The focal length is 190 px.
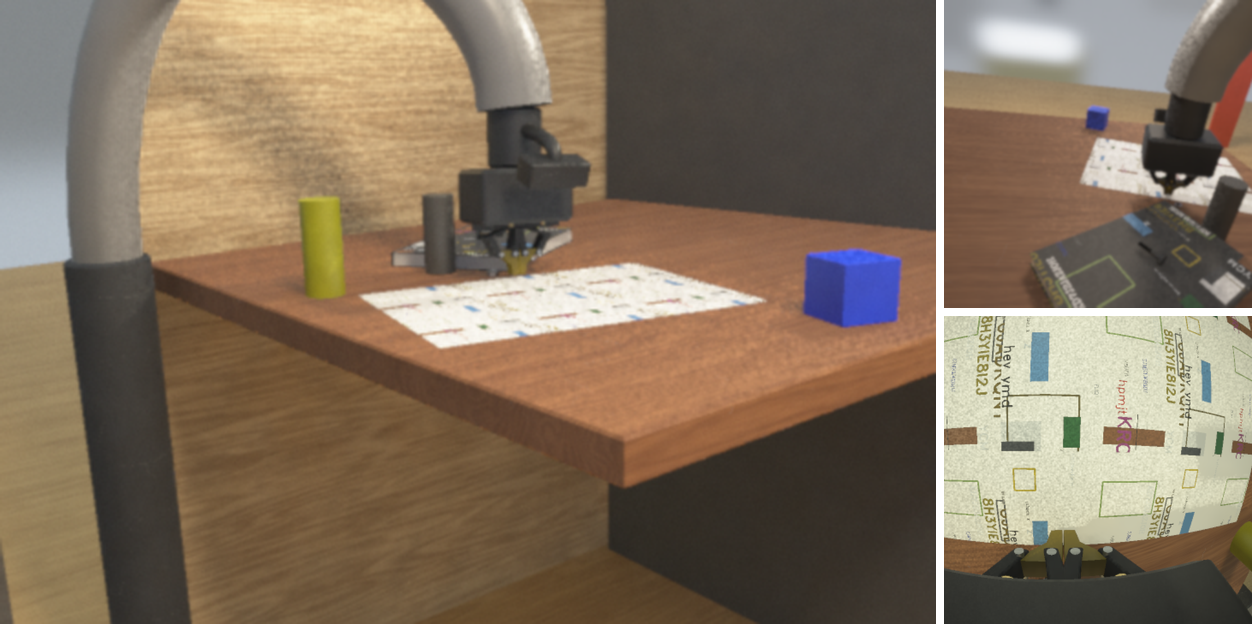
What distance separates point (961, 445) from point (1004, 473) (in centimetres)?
2.9

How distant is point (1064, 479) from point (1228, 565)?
8.30 inches

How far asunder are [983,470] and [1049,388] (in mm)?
54

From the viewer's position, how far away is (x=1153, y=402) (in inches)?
3.88

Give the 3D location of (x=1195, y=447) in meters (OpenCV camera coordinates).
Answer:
(0.062, -0.013, 0.112)

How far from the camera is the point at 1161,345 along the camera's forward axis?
0.091m

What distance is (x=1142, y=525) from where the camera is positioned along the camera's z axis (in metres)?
0.118

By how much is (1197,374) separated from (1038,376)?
95 millimetres

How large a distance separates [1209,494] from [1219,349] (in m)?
0.103

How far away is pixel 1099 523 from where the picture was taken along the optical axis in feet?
0.362

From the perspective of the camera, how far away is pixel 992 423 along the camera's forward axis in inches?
3.25

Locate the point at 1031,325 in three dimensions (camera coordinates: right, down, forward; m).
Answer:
(-0.030, -0.074, 0.073)

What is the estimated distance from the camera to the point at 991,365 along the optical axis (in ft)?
0.245

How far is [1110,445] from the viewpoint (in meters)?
0.099

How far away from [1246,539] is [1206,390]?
139 mm

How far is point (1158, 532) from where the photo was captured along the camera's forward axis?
0.123 metres

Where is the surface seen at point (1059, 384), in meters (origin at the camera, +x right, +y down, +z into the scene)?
(-0.018, -0.041, 0.085)

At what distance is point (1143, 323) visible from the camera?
0.085 metres
